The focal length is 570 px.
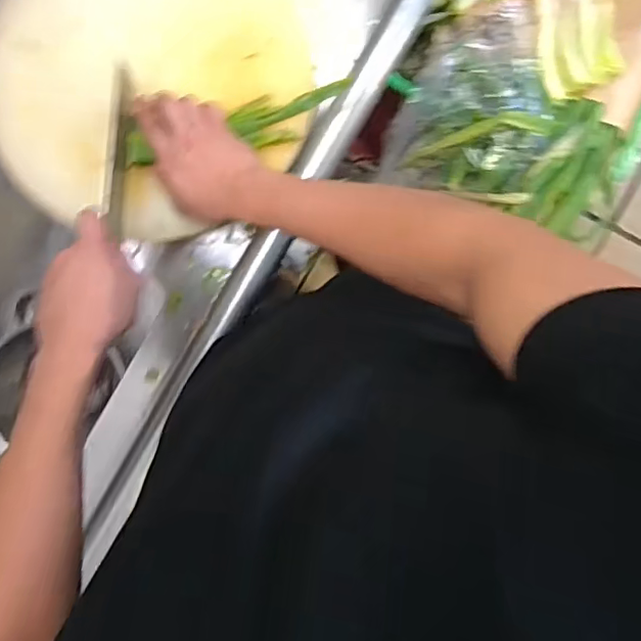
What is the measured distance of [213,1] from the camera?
1.813 feet

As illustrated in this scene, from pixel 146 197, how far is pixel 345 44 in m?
0.297

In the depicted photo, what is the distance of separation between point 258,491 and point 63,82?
0.480 metres

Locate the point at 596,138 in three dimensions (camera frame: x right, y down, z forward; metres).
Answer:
(0.345, -0.235, 0.707)

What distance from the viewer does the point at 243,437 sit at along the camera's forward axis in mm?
352

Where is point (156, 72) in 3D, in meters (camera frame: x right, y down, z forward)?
(-0.178, -0.269, 0.562)

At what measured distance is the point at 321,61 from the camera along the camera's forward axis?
2.078 feet

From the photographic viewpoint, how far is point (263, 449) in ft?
1.106

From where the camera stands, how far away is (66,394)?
457 millimetres

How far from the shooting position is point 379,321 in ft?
1.392

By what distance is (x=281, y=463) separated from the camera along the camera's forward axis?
0.321m

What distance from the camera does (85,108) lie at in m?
0.564

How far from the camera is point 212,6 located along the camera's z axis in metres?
0.554

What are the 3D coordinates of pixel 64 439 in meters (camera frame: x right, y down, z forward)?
(-0.198, 0.084, 0.457)
